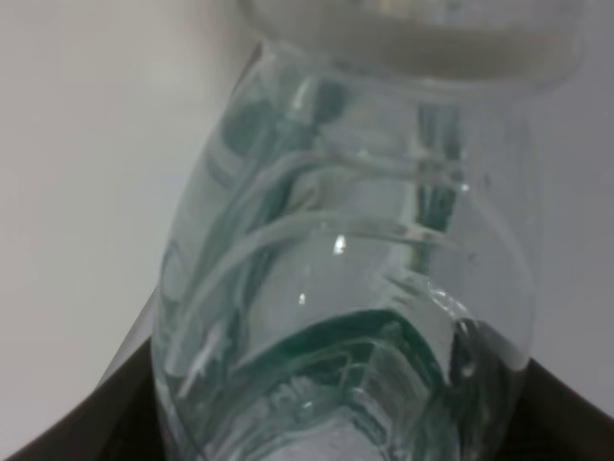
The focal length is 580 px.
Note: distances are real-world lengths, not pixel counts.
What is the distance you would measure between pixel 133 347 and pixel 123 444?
28.5 cm

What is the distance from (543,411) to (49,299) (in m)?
0.264

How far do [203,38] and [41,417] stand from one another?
258mm

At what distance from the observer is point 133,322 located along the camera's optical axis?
1.158ft

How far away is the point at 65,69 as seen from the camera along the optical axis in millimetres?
215

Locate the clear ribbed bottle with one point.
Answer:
[344, 269]

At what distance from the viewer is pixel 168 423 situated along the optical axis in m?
0.117

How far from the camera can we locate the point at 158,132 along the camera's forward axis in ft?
0.866

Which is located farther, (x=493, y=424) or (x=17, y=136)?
(x=17, y=136)

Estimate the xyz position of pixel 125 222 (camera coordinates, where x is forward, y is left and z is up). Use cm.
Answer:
(29.0, 9.0, 0.6)

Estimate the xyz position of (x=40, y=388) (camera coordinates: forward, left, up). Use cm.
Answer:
(34.1, 15.4, -9.0)

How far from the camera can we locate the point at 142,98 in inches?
9.68

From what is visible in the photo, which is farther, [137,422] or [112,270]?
[112,270]

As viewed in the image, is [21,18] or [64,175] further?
[64,175]

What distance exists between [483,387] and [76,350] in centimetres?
28.3

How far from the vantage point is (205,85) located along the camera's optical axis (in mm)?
264

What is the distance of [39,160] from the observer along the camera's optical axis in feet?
0.768

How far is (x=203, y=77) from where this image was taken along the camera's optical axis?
25.9 cm
